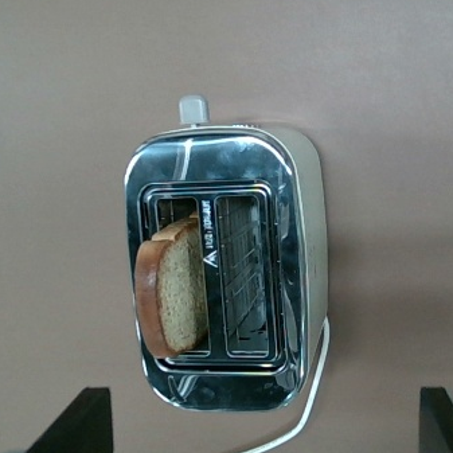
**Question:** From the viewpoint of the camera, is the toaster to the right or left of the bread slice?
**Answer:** Right

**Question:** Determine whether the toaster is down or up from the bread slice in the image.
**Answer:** Up

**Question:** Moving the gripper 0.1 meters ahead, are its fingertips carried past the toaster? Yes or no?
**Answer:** No

